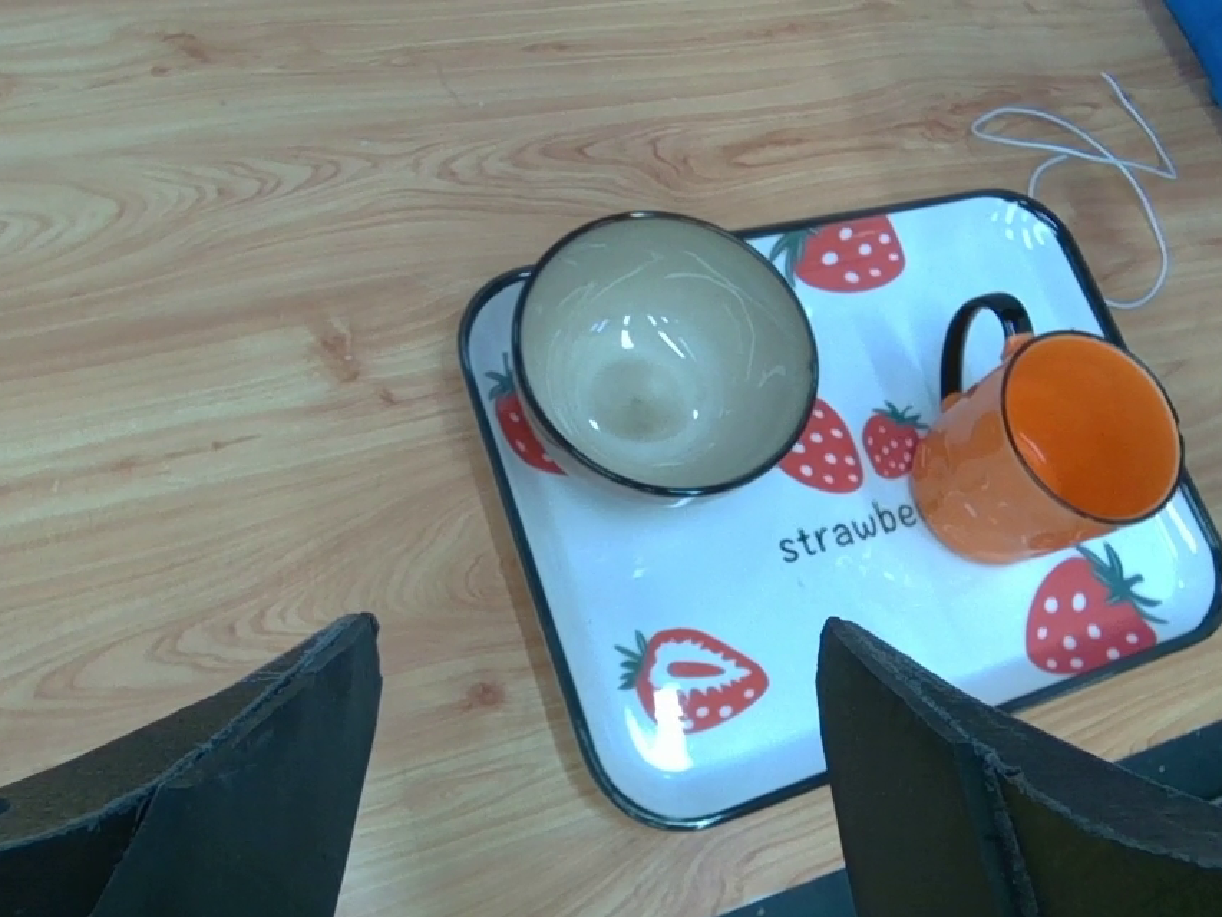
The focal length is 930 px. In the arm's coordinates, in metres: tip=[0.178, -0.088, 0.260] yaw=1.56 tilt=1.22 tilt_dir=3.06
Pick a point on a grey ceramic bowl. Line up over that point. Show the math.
Grey ceramic bowl: at (663, 332)
Where the gripper would land: (478, 769)
Error right in the image ≈ 0.072 m
Error up in the image ≈ 0.199 m
Image right, in the arm's axes = (cos(yaw), sin(yaw)) = (cos(1.56), sin(1.56)) = (0.011, 1.000)
Image up, in the arm's axes = (-sin(yaw), cos(yaw)) = (-1.000, 0.011)
Move = error right * image right + error up * image up = 0.072 * (0.011, 1.000) + 0.199 * (-1.000, 0.011) = (-0.198, 0.074) m
Goal = tip + move = (0.178, -0.088) + (-0.198, 0.074) = (-0.020, -0.014) m
Length of the move = sqrt((-0.198)^2 + 0.074^2) = 0.211 m
Lined up before moving (within 0.02 m)? 0.211 >= 0.02, so no
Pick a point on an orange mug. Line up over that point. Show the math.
Orange mug: at (1007, 514)
Where the gripper would land: (478, 769)
Error right in the image ≈ 0.220 m
Error up in the image ≈ 0.111 m
Image right, in the arm's axes = (cos(yaw), sin(yaw)) = (cos(1.56), sin(1.56)) = (0.011, 1.000)
Image up, in the arm's axes = (-sin(yaw), cos(yaw)) = (-1.000, 0.011)
Move = error right * image right + error up * image up = 0.220 * (0.011, 1.000) + 0.111 * (-1.000, 0.011) = (-0.109, 0.221) m
Goal = tip + move = (0.178, -0.088) + (-0.109, 0.221) = (0.069, 0.133) m
Length of the move = sqrt((-0.109)^2 + 0.221^2) = 0.246 m
Lined up before moving (within 0.02 m)? 0.246 >= 0.02, so no
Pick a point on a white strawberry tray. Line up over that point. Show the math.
White strawberry tray: at (687, 593)
Where the gripper would land: (478, 769)
Error right in the image ≈ 0.089 m
Error up in the image ≈ 0.081 m
Image right, in the arm's axes = (cos(yaw), sin(yaw)) = (cos(1.56), sin(1.56)) = (0.011, 1.000)
Image up, in the arm's axes = (-sin(yaw), cos(yaw)) = (-1.000, 0.011)
Move = error right * image right + error up * image up = 0.089 * (0.011, 1.000) + 0.081 * (-1.000, 0.011) = (-0.080, 0.090) m
Goal = tip + move = (0.178, -0.088) + (-0.080, 0.090) = (0.098, 0.002) m
Length of the move = sqrt((-0.080)^2 + 0.090^2) = 0.120 m
Lined up before moving (within 0.02 m)? 0.120 >= 0.02, so no
